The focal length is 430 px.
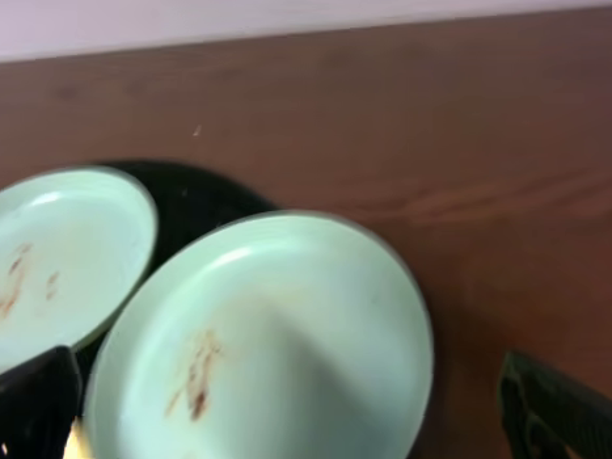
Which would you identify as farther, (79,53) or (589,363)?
(79,53)

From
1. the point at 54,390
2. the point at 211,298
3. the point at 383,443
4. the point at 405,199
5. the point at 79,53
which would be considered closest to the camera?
the point at 54,390

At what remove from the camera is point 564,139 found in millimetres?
371

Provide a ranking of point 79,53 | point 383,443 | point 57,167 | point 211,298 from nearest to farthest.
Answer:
1. point 383,443
2. point 211,298
3. point 57,167
4. point 79,53

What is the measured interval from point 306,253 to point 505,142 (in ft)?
0.721

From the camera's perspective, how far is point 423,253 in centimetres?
29.8

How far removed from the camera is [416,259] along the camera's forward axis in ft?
0.970

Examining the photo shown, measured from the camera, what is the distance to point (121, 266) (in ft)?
0.983

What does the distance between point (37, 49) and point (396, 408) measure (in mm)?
647

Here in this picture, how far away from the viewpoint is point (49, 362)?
0.269ft

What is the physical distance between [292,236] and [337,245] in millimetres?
31

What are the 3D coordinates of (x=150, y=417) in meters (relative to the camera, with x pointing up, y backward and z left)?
(-0.102, -0.225, 0.085)

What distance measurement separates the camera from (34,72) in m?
0.542

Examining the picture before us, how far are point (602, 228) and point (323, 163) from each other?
21.0cm

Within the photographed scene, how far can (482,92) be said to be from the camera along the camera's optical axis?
428mm

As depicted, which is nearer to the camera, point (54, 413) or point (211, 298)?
point (54, 413)

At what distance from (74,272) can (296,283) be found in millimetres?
169

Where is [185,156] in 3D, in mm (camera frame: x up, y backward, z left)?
(68, -393, 113)

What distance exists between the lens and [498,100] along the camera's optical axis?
41.8 cm

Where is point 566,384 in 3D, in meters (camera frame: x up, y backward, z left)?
(-0.028, -0.078, -0.047)

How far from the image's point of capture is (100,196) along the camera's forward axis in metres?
0.347

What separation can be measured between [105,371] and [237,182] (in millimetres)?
185
